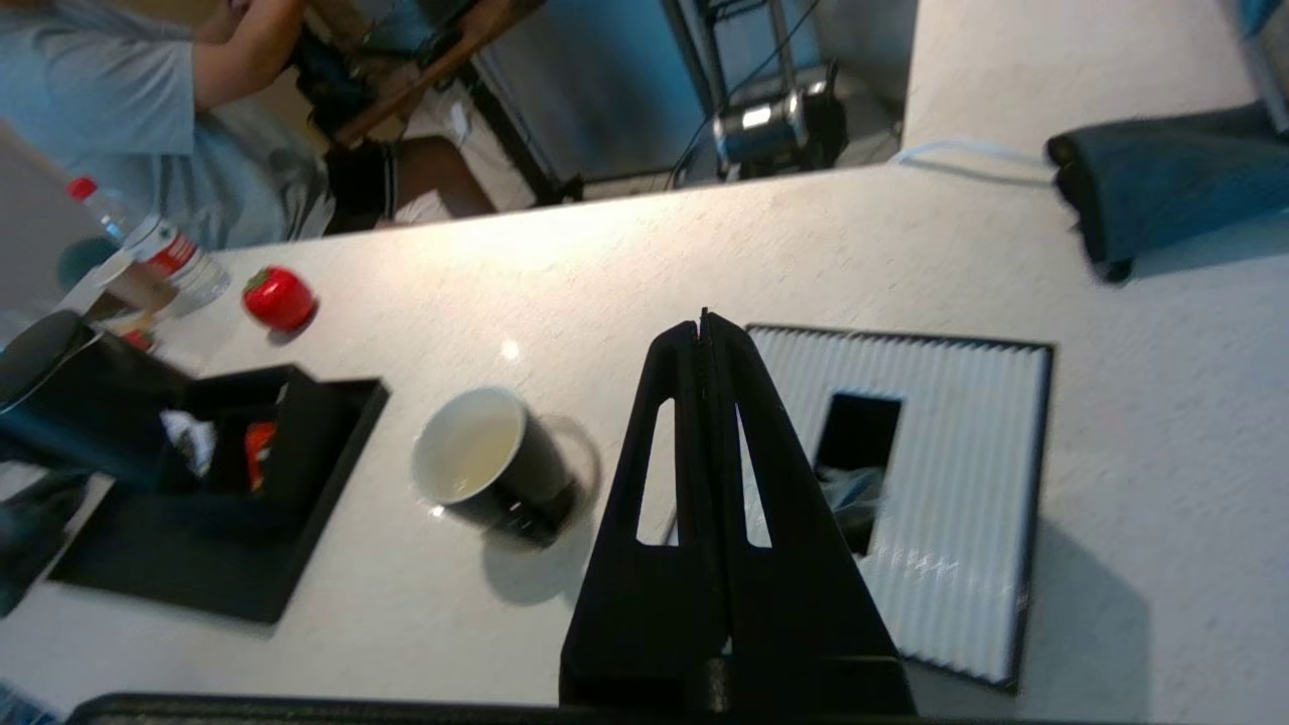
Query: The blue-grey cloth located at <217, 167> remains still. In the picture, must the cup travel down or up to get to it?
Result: Up
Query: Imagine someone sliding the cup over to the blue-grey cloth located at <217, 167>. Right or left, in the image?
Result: Left
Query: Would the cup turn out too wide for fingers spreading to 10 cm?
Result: No
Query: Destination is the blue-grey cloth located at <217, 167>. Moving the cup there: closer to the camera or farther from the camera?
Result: Farther
